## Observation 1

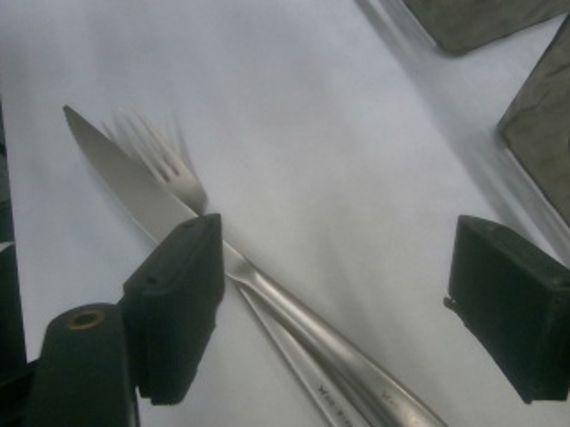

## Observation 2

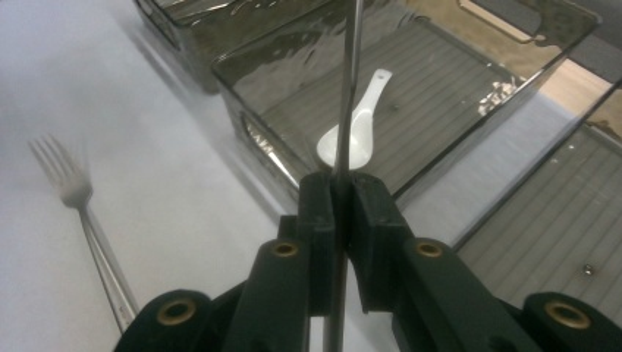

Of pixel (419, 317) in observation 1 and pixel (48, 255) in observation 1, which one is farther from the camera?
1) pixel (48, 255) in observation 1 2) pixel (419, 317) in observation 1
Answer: 1
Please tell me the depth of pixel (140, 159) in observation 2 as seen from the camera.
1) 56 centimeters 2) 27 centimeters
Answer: 2
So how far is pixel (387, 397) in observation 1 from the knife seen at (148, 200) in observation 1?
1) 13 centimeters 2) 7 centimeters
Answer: 1
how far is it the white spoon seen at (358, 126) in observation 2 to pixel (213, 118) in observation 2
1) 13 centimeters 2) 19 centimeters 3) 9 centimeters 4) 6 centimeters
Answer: 1
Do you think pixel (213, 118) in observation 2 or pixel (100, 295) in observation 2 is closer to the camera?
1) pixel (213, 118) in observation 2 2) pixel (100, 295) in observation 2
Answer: 2
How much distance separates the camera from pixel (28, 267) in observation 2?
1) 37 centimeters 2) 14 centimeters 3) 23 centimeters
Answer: 3
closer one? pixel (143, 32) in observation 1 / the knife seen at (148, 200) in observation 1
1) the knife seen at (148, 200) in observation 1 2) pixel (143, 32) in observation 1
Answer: 1
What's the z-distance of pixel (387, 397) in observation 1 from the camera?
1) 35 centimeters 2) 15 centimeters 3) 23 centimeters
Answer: 2
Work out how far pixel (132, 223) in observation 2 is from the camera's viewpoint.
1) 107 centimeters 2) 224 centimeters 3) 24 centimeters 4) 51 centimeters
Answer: 3
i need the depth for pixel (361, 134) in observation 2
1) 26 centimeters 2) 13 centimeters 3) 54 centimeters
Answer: 1
